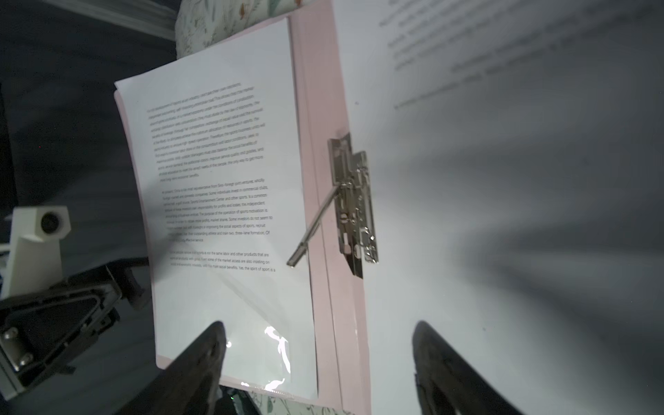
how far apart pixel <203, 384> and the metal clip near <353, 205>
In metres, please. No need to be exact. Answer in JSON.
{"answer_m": 0.12}
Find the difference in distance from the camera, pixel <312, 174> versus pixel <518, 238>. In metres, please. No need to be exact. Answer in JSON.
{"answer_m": 0.10}
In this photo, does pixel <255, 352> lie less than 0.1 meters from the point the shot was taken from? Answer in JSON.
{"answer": false}
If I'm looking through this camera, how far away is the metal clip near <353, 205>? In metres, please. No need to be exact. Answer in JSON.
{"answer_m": 0.17}
